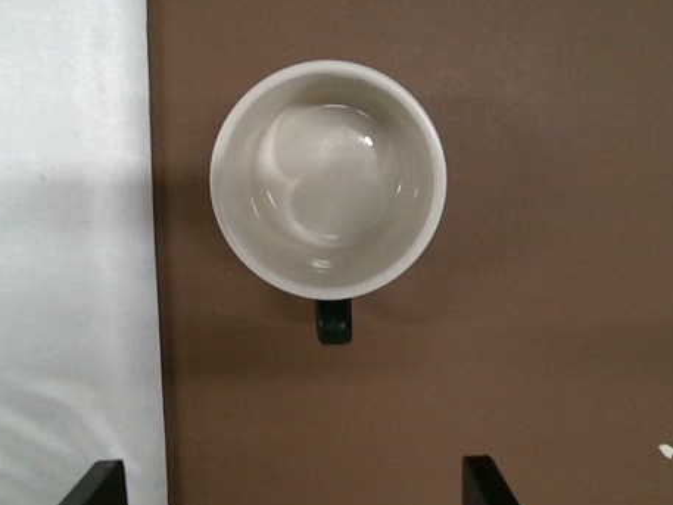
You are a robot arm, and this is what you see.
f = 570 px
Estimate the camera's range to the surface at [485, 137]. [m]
0.306 m
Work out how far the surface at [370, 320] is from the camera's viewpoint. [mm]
328 mm
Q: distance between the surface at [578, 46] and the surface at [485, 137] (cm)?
6.5 cm
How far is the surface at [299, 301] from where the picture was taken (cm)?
32.7 cm
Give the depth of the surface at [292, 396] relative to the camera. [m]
0.338 m
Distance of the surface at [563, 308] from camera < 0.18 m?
no
